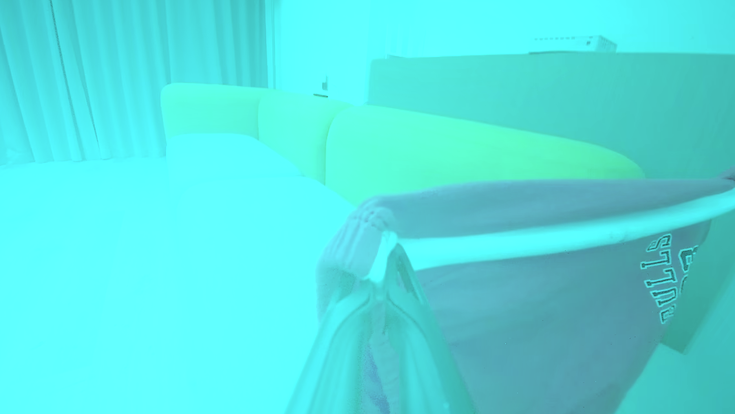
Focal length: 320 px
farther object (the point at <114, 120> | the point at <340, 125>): the point at <114, 120>
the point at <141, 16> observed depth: 2.58 metres
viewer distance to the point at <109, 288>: 1.13 metres
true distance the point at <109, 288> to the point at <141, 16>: 2.47 metres
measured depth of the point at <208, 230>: 0.87 metres
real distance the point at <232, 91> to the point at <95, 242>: 1.37 metres
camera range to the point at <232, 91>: 2.34 metres
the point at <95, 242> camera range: 1.42 metres
